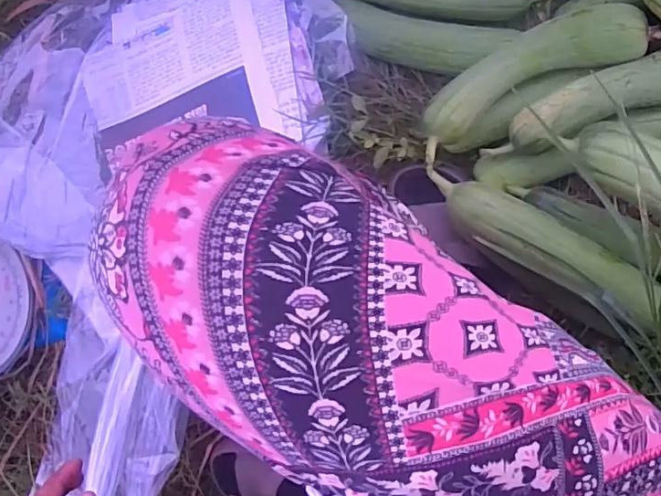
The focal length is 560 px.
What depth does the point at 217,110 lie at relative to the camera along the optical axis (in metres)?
0.62

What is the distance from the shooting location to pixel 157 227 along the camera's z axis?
8.66 inches

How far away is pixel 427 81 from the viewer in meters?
0.60

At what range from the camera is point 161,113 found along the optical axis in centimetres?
62.4

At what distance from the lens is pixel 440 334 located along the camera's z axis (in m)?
0.25

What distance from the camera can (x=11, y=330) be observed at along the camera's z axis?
697 millimetres

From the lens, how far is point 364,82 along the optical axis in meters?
0.59

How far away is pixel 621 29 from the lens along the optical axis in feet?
1.49

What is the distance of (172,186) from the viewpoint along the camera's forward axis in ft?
0.74
